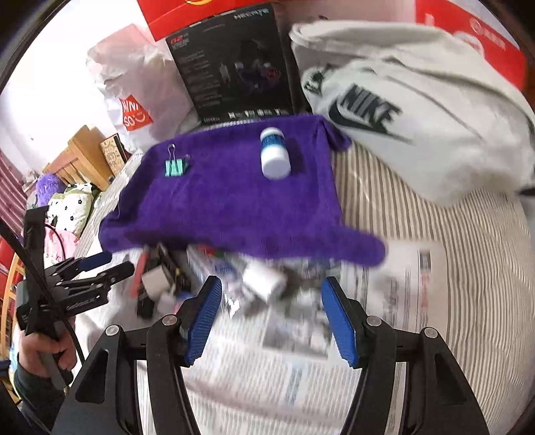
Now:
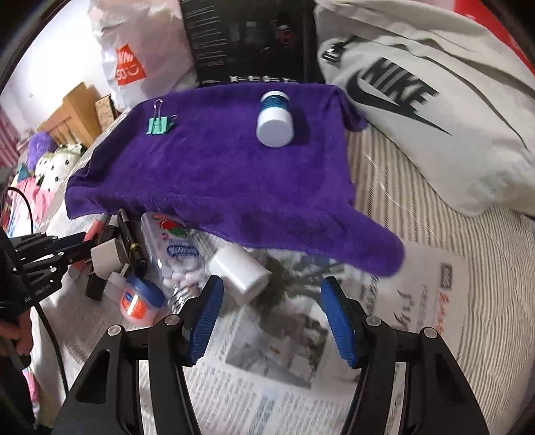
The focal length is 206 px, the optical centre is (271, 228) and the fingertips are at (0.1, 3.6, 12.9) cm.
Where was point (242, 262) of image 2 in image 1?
[265, 271]
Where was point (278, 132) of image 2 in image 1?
[278, 167]
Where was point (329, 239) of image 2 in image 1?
[326, 248]
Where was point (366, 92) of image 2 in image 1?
[345, 118]
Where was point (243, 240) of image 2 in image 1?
[263, 255]
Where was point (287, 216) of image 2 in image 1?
[293, 236]
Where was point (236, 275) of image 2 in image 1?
[262, 282]
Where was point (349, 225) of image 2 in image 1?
[341, 235]
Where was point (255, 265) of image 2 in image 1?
[274, 272]
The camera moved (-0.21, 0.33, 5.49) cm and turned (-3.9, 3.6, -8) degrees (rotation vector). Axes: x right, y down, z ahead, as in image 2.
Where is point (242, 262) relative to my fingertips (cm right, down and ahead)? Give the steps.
Same point in image 1: (265, 271)
Lens distortion: small
Without the rotation = (265, 271) rotated by (3.9, -3.6, 8) degrees = (247, 255)
Shift in y = 255 - 262 = -7 px, too small to triangulate
Depth ≈ 12.2 cm
Right of the camera = (x - centre x) * depth / focal length = (242 - 271) * 12.2 / 206 = -1.7 cm
Down from the camera = (y - centre y) * depth / focal length = (262 - 228) * 12.2 / 206 = 2.0 cm
From the fingertips = (right, down, depth) - fingertips = (-1.7, 2.0, 12.2) - (0.1, 3.6, 12.9) = (-1.8, -1.6, -0.7) cm
Between the fingers? maybe
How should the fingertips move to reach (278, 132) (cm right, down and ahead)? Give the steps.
Same point in image 1: (278, 167)
Lens distortion: too large to triangulate
Depth ≈ 18.3 cm
Right of the camera ≈ 0.6 cm
Down from the camera ≈ -9.2 cm
From the fingertips = (right, down, depth) - fingertips = (0.6, -9.2, 18.3) - (0.1, 3.6, 12.9) = (0.5, -12.8, 5.4) cm
Between the fingers? no
